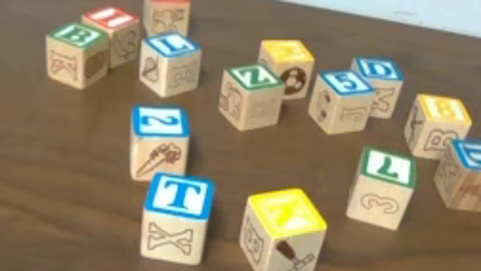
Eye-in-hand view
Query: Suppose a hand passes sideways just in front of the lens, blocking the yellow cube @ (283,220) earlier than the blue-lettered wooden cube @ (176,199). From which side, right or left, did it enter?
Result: right
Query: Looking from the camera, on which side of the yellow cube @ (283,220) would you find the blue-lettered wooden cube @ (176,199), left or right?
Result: left
